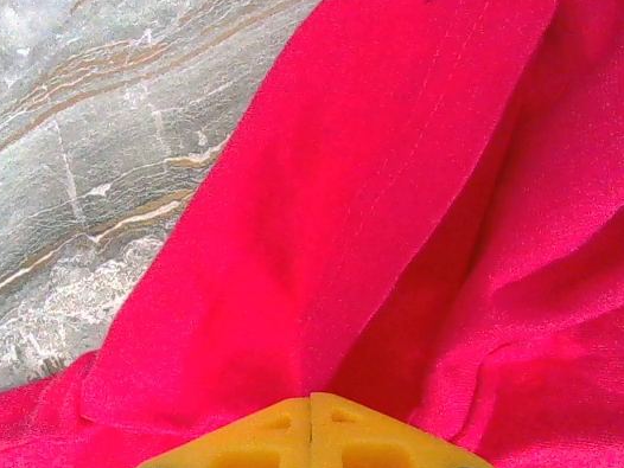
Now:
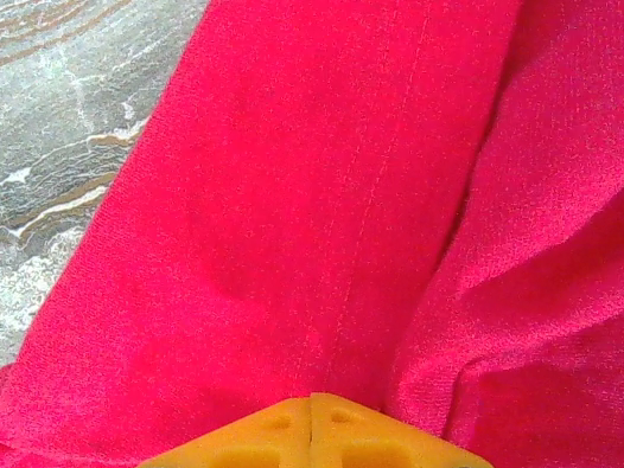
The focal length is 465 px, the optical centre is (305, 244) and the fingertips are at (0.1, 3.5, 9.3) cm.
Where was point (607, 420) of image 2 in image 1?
[603, 397]
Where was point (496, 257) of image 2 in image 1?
[516, 266]
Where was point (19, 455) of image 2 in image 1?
[98, 428]
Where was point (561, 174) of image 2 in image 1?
[569, 203]
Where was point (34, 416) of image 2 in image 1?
[115, 395]
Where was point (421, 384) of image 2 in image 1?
[452, 369]
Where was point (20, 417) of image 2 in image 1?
[103, 396]
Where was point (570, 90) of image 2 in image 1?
[573, 141]
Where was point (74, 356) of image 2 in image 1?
[152, 343]
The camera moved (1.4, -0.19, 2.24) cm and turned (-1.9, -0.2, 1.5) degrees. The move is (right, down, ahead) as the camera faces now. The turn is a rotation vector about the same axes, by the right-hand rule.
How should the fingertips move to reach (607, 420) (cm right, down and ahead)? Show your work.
Match in image 1: (603, 397)
Lens distortion: small
Corrected for the turn = (603, 397) rotated by (1.9, 0.2, -1.5) degrees = (606, 373)
Parallax in y = 373 - 420 = -47 px
Pixels from centre = 373 - 244 = 129 px
Depth = (focal length * move down - pixels from centre * move ahead) / parallax = (465 * (-0.19) - 129 * 2.24) / (-47) = (-88.35 - 288.96) / (-47) = -377.31 / (-47) = 8.0 cm
Right of the camera = (x - centre x) * depth / focal length = (607 - 305) * 8.0 / 465 = 5.2 cm
Down from the camera = (y - centre y) * depth / focal length = (420 - 244) * 8.0 / 465 = 3.0 cm
Offset = (right, down, depth) - fingertips = (5.2, 3.0, 8.0) - (0.1, 3.5, 9.3) = (5.1, -0.5, -1.3) cm
Would closing now pinch that exact spot? no
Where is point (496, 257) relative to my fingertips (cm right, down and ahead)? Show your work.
Match in image 1: (516, 266)
Lens distortion: small
Corrected for the turn = (516, 266) rotated by (1.9, 0.2, -1.5) degrees = (518, 245)
Parallax in x = 518 - 496 = 22 px
Pixels from centre = 518 - 305 = 213 px
Depth = (focal length * move right - pixels from centre * move ahead) / parallax = (465 * 1.4 - 213 * 2.24) / 22 = (651 - 477.12) / 22 = 173.88 / 22 = 7.9 cm
Right of the camera = (x - centre x) * depth / focal length = (496 - 305) * 7.9 / 465 = 3.2 cm
Down from the camera = (y - centre y) * depth / focal length = (257 - 244) * 7.9 / 465 = 0.2 cm
Offset = (right, down, depth) - fingertips = (3.2, 0.2, 7.9) - (0.1, 3.5, 9.3) = (3.1, -3.3, -1.4) cm
Would closing now pinch that exact spot? no
